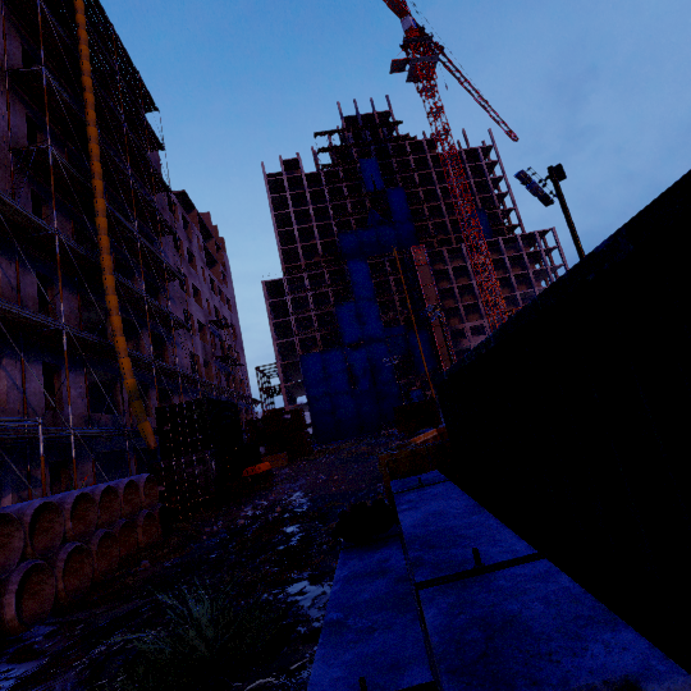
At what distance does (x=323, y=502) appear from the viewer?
14138 millimetres

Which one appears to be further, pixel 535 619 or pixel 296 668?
pixel 296 668

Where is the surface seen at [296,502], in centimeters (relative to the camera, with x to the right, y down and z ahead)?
(-177, 571, 1531)

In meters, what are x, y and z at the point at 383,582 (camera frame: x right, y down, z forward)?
(0.28, 1.70, 2.98)

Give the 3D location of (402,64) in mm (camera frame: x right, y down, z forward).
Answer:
(11075, -54320, 76810)

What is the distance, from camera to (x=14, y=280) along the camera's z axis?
658 inches

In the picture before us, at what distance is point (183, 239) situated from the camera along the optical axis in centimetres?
4254

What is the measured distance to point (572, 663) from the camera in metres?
1.11

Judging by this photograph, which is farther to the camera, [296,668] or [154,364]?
[154,364]

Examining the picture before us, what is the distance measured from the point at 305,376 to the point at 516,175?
58.4 metres

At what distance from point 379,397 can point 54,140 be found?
58318 mm

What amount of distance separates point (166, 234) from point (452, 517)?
36.2 metres

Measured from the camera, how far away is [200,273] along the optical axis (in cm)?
4668

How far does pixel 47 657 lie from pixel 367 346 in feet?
223

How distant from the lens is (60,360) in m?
18.6

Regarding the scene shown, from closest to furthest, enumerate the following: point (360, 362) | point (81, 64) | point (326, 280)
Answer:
point (81, 64), point (360, 362), point (326, 280)

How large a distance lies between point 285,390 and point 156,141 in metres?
50.5

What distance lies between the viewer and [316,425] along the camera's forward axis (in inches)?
2800

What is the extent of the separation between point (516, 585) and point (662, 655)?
609 millimetres

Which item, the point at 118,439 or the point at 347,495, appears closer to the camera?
the point at 347,495

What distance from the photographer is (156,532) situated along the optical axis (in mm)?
13521

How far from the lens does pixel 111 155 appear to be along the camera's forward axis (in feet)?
79.2

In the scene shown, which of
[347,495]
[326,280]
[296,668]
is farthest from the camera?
[326,280]
